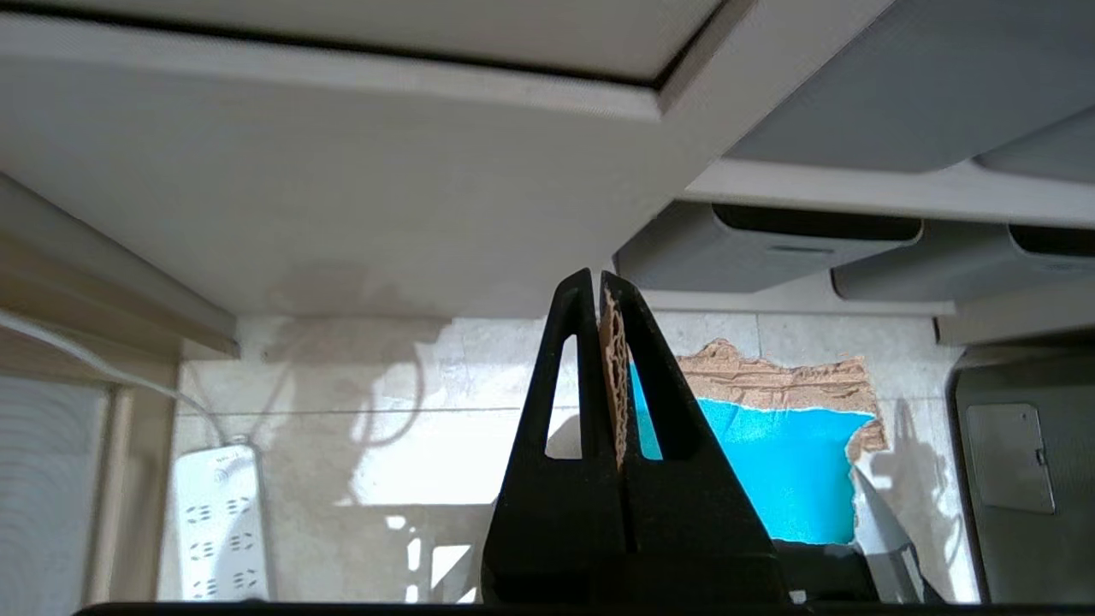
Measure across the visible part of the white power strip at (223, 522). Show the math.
Actual span ≈ 10.0 cm
Endpoints: (175, 526), (262, 519)
Span in pixels = √((262 - 175)² + (526 - 519)²) = 87 px
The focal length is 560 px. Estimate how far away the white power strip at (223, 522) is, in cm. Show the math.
Depth = focal length · actual span / span in pixels = 560 · 10.0 / 87 = 64.4 cm
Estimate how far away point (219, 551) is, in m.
0.67
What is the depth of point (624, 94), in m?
0.28
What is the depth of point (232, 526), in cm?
67.8
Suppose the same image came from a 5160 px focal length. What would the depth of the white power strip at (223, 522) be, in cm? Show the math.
Depth = focal length · actual span / span in pixels = 5160 · 10.0 / 87 = 593.1 cm
